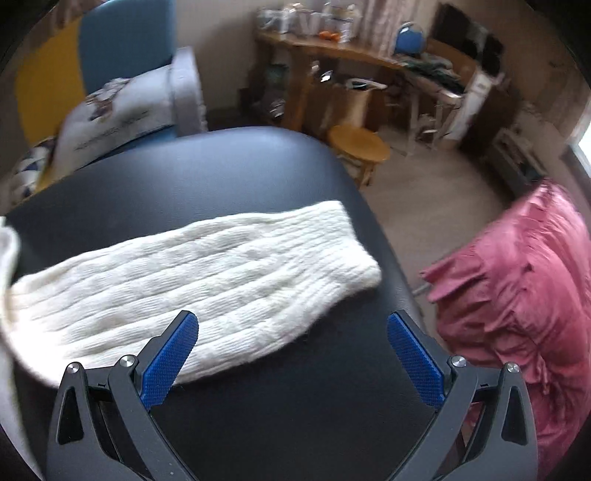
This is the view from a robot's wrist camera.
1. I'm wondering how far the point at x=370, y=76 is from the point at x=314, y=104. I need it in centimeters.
around 37.3 cm
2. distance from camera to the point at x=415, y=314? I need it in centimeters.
around 15.1 cm
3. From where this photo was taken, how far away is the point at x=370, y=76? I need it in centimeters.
around 81.5 cm
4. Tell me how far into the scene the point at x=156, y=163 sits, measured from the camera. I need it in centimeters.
around 26.5 cm
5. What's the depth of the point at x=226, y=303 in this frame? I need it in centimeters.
around 15.1 cm
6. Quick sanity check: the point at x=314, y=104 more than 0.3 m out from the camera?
yes
